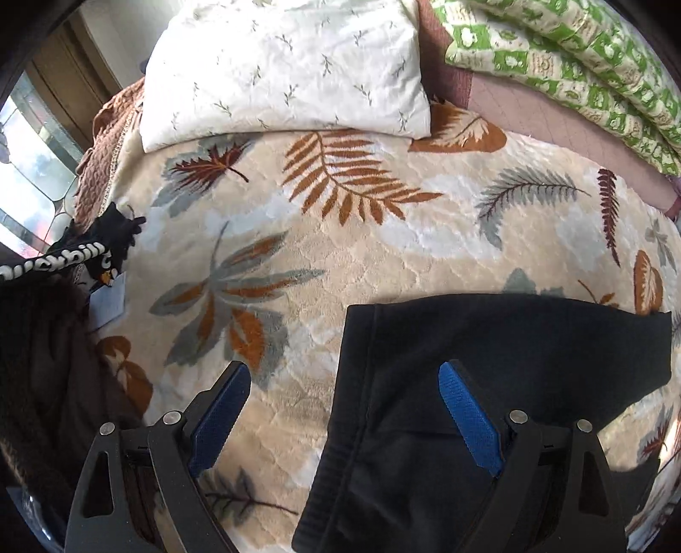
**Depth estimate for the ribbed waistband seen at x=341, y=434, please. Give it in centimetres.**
17.1 centimetres

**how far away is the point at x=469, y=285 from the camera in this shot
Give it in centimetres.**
23.0 centimetres

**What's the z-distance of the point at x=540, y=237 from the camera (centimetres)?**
24.4 centimetres

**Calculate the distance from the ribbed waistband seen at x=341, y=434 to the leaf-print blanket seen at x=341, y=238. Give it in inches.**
6.8 inches

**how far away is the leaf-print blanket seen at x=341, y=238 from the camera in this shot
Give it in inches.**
9.8 inches

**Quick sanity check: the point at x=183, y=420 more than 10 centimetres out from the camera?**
no

